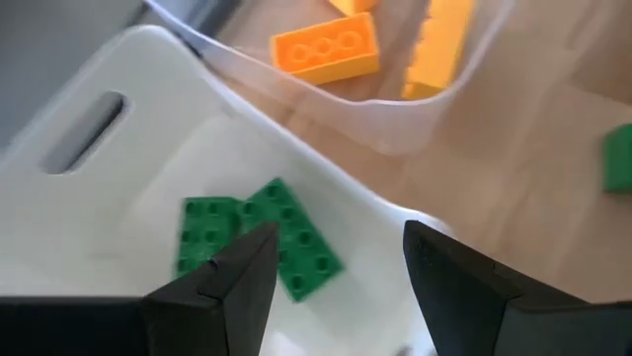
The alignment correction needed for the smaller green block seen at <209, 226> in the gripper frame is 7.3 cm to the left and 3.2 cm down.
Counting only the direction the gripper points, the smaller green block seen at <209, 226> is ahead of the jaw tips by 6.7 cm.
